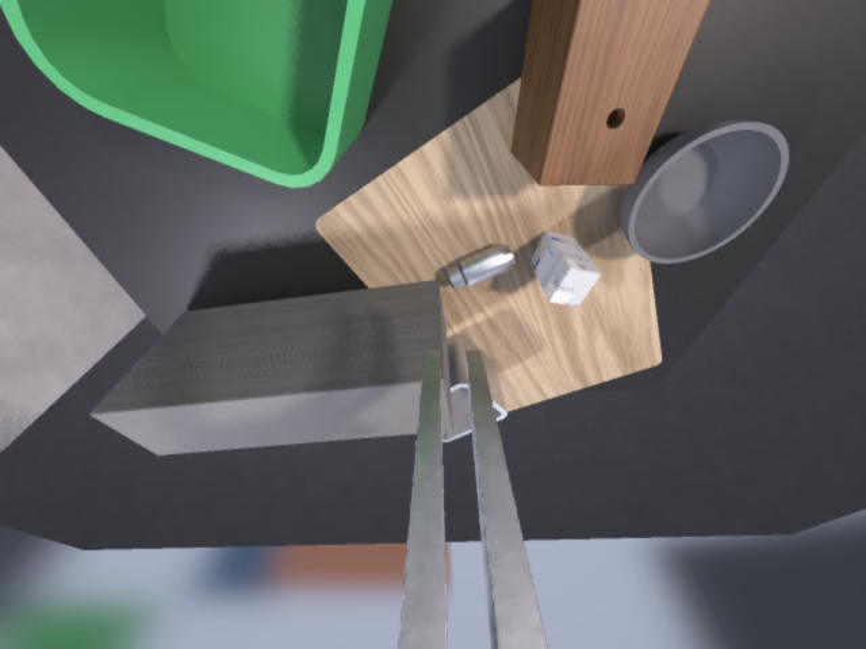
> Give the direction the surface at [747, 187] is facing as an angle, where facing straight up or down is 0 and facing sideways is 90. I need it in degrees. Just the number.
73
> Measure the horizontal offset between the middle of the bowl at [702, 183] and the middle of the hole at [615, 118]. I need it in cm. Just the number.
10
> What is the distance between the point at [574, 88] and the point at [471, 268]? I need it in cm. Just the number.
12
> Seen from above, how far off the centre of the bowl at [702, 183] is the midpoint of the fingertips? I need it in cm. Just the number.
16
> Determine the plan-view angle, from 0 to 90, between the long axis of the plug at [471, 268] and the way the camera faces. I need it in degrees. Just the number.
64
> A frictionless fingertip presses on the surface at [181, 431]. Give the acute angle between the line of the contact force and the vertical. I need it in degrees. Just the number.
0
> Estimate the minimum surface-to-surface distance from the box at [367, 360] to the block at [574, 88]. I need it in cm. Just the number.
10
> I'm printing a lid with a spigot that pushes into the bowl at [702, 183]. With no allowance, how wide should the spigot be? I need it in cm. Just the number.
7
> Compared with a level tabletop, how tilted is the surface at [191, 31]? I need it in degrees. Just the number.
0
